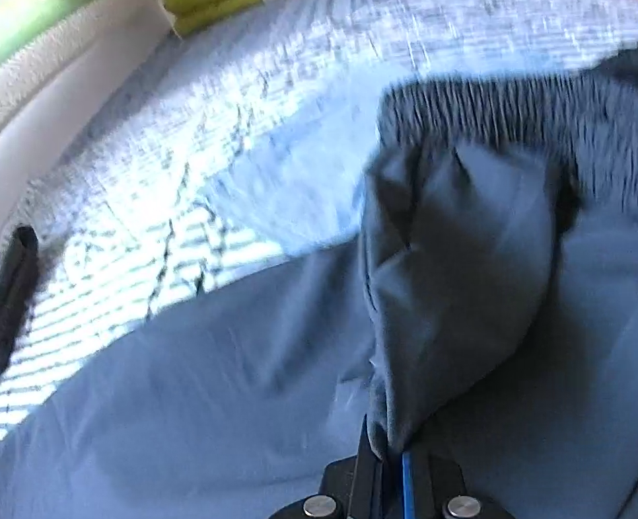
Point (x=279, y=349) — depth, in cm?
20.9 centimeters from the camera.
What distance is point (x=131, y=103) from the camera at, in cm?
Estimated at 96.1 centimeters.
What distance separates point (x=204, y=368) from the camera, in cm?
Maybe 22.6 centimeters.
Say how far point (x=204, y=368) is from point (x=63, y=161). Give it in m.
About 1.025 meters.
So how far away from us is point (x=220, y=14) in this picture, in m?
Roughly 1.286 meters from the viewpoint.
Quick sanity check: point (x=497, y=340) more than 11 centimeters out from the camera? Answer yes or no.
yes
